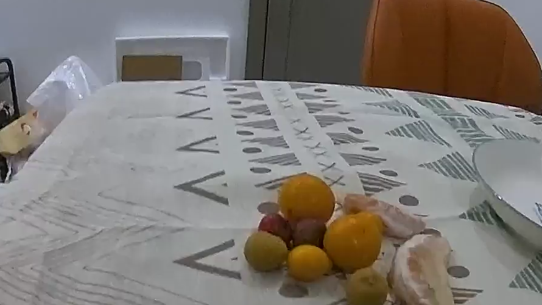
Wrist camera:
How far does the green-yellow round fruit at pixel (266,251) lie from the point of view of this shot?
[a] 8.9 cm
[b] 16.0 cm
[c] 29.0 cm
c
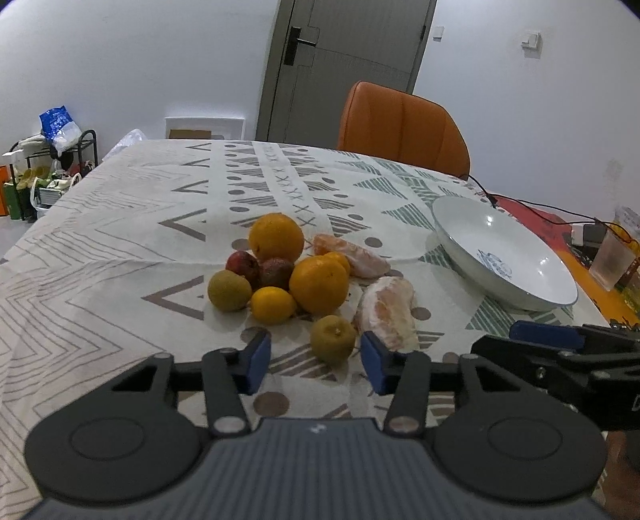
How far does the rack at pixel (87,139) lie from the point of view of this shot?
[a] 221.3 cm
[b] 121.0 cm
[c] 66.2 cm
b
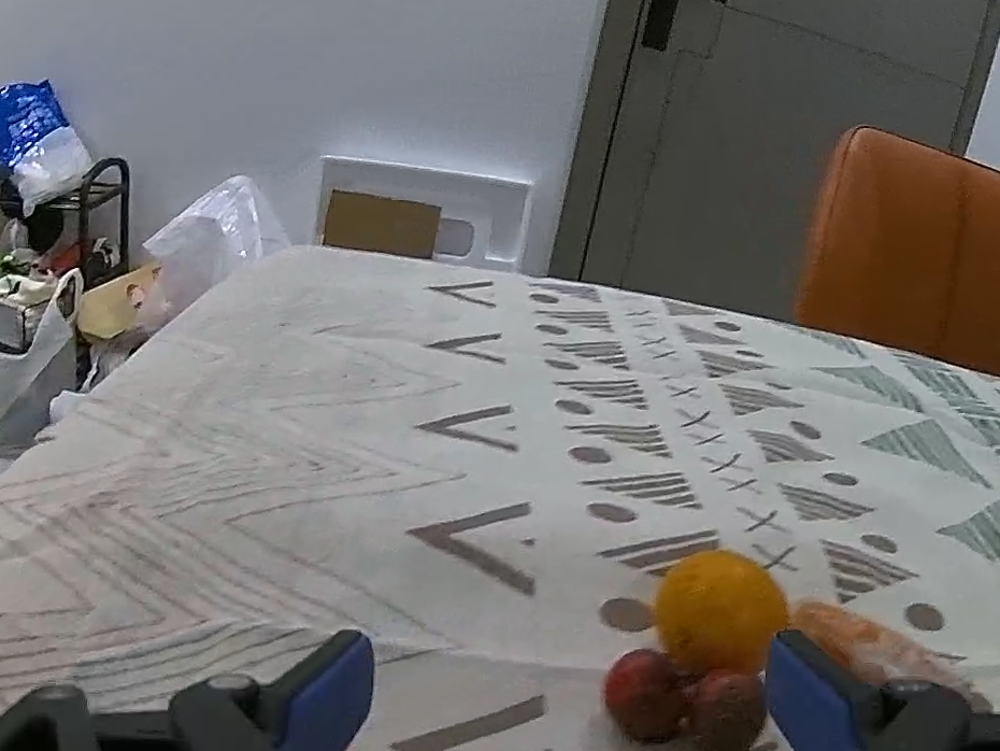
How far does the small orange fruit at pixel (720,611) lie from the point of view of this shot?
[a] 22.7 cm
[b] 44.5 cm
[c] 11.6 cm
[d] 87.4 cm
a
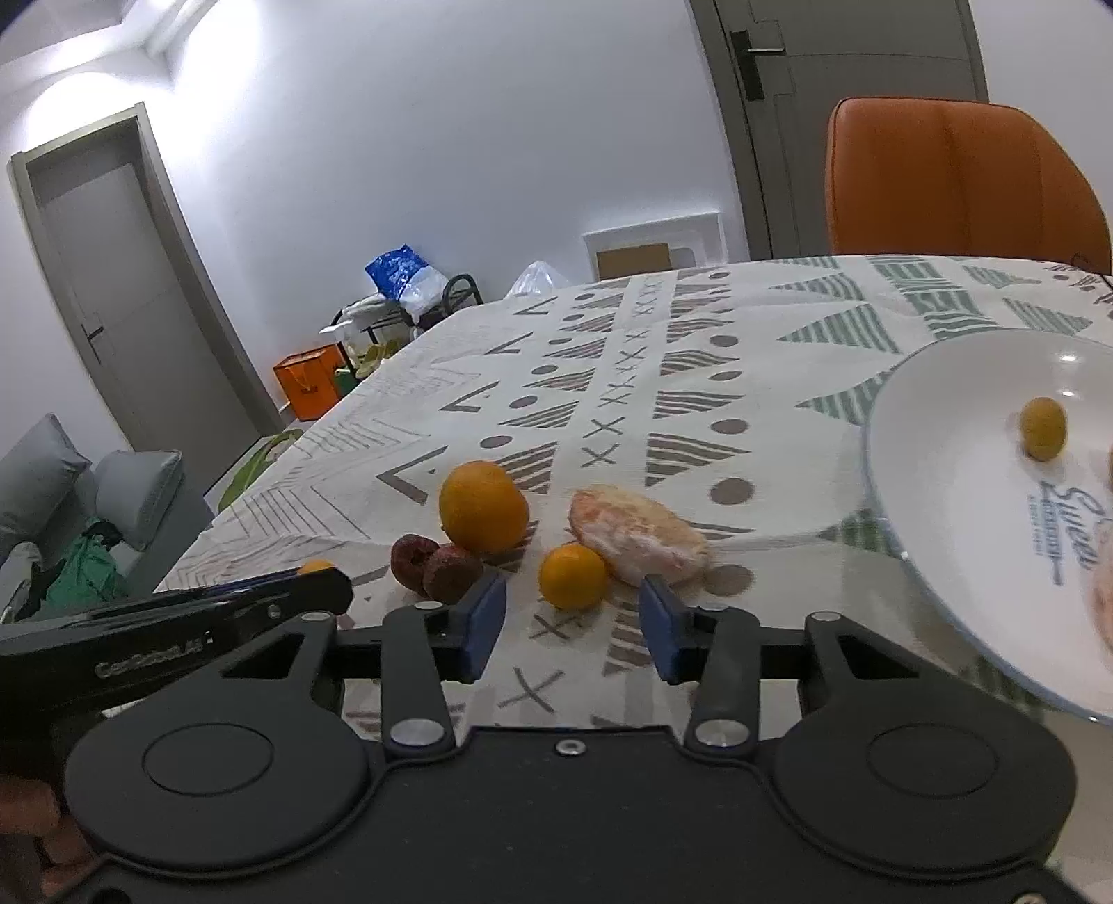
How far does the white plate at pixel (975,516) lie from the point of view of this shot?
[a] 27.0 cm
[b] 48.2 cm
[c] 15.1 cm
c
